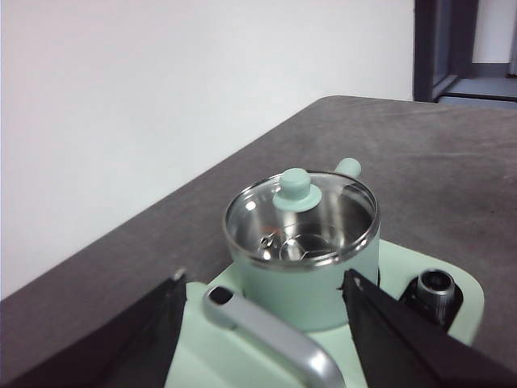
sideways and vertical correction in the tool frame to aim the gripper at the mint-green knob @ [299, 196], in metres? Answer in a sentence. Move the gripper 0.033 m to the right and 0.057 m down.
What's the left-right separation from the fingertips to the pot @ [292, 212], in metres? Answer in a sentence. The lateral shift required before the jaws line up with the pot @ [292, 212] is 0.027 m to the right.
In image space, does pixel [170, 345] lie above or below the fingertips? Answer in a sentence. Pixel [170, 345] appears below the fingertips in the image.
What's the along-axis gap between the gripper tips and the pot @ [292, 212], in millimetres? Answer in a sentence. Ignoring sideways offset, the pot @ [292, 212] is ahead of the fingertips along the tool axis by 242 mm.
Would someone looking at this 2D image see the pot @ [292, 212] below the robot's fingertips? No.
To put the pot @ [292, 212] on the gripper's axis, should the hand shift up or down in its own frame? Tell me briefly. It's down.
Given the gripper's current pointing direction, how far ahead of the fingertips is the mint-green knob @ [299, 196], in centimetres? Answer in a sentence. For the fingertips to be even with the mint-green knob @ [299, 196], the arm must advance 23.3 cm.
